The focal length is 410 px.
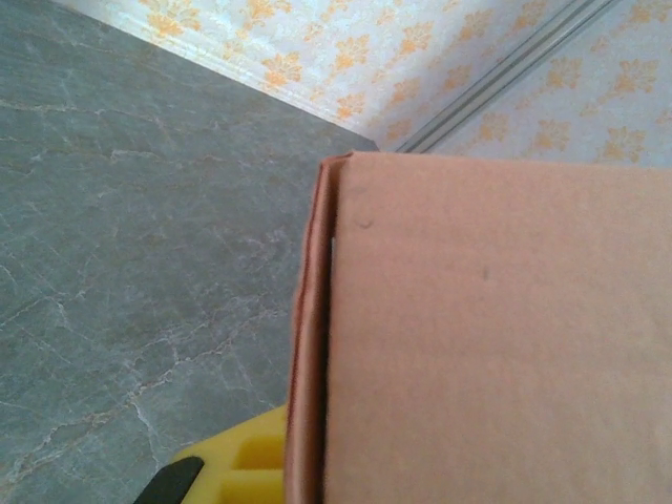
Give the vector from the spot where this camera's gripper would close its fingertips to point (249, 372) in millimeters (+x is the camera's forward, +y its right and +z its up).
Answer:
(173, -54, -42)

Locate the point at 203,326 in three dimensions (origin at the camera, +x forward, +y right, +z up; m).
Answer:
(0.260, -0.081, -0.046)

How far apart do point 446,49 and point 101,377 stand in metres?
0.586

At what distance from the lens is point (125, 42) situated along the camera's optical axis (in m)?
0.361

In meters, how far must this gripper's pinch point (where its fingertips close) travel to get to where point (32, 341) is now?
0.169

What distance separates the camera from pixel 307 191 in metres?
0.448

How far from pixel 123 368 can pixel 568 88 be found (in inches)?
27.33

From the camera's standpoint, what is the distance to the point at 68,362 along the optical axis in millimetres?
195

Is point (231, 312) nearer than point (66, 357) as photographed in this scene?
No

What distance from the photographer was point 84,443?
18.2 cm

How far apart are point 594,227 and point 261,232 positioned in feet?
1.058

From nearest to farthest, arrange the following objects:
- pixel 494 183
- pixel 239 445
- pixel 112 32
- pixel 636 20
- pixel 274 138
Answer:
pixel 494 183
pixel 239 445
pixel 112 32
pixel 274 138
pixel 636 20

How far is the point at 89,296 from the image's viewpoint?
0.220 meters

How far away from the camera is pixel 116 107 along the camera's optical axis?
0.310 m

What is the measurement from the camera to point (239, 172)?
0.378 metres

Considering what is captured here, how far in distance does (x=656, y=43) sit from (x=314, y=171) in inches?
19.88

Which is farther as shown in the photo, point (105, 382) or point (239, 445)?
point (105, 382)

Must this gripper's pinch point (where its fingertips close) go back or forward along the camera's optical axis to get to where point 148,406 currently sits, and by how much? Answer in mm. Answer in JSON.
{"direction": "forward", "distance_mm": 117}

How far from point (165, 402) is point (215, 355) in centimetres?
4.4

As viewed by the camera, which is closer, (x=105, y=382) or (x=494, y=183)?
(x=494, y=183)

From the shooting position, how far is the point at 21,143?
239mm

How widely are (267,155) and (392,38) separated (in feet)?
0.793

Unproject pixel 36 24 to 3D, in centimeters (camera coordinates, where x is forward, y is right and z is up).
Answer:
(29.8, -21.4, 16.6)

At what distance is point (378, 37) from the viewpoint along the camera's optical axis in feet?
1.668

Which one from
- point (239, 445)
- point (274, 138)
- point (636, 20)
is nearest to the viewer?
point (239, 445)

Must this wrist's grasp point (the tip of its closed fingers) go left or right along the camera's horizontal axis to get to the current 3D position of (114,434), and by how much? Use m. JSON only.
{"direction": "left", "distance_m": 0.103}

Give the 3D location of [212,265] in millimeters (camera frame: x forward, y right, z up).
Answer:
(294, -84, -9)
